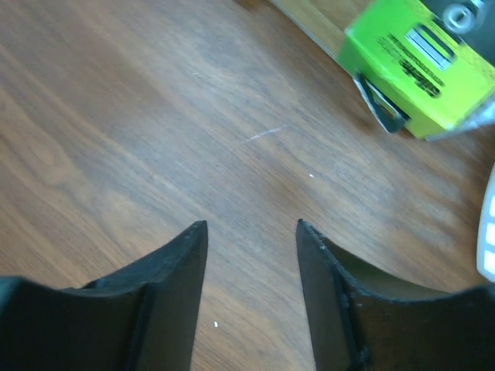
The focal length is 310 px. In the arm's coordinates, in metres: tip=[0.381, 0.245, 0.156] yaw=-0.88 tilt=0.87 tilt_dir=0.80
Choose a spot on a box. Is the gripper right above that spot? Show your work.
Box: at (418, 57)
Where the gripper would land: (271, 207)
Gap right in the picture ≈ 0.105 m
Gap up in the picture ≈ 0.108 m
Picture right, in the arm's axes = (cos(yaw), sin(yaw)) = (cos(-0.88), sin(-0.88)) = (0.637, -0.771)
Picture up, in the arm's axes = (-sin(yaw), cos(yaw)) = (0.771, 0.637)
Move = gap right × picture right + gap up × picture up = 0.105 × (0.637, -0.771) + 0.108 × (0.771, 0.637) = (0.150, -0.012) m
New position = tip + move = (0.381, 0.245) + (0.150, -0.012) = (0.531, 0.233) m
Length of the move = √(0.150² + (-0.012)²) = 0.150 m
Lined up (within 0.02 m)? 0.150 ≥ 0.02, so no
